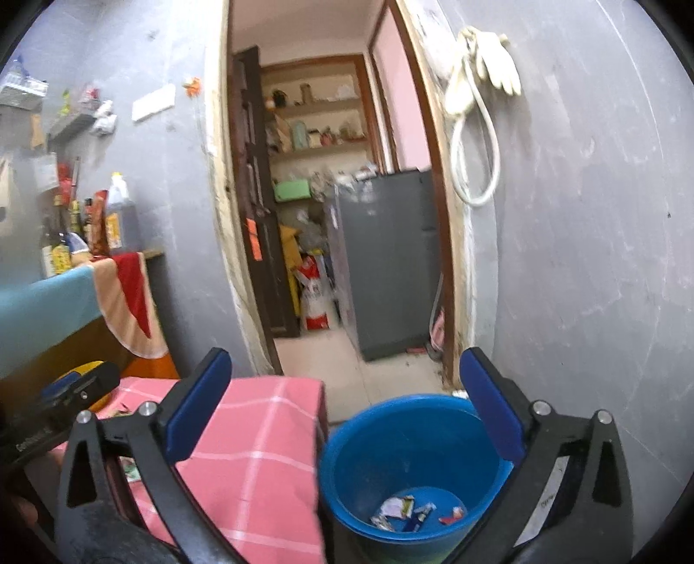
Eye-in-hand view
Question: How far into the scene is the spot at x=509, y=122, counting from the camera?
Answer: Looks like 53.1 cm.

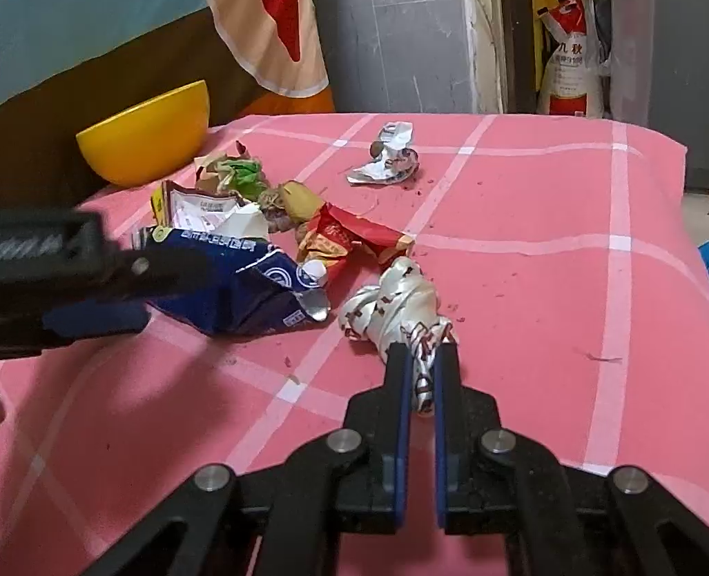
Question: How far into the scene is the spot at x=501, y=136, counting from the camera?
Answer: Looks like 27.4 cm.

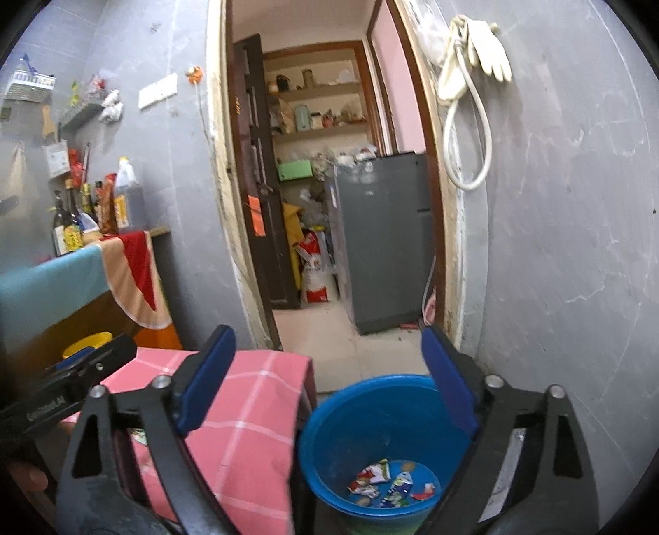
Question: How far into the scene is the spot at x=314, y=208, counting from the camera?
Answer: Looks like 167.7 cm.

